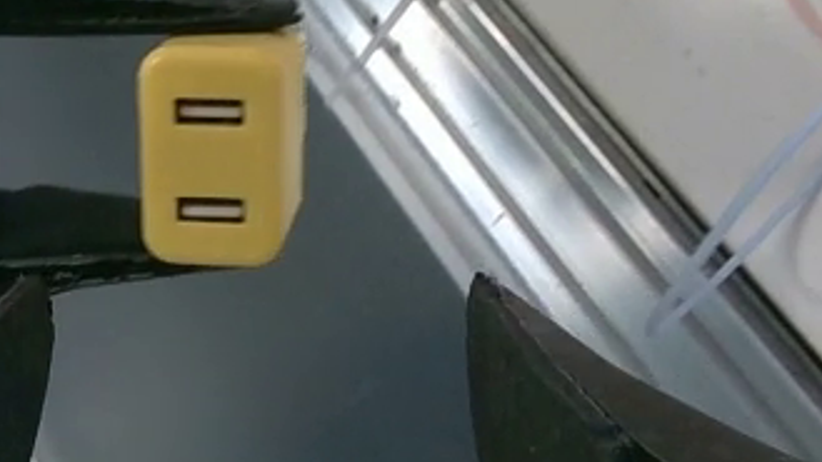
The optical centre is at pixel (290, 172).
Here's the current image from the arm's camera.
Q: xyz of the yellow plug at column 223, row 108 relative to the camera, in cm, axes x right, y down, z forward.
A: [-1.2, -1.1, 17.3]
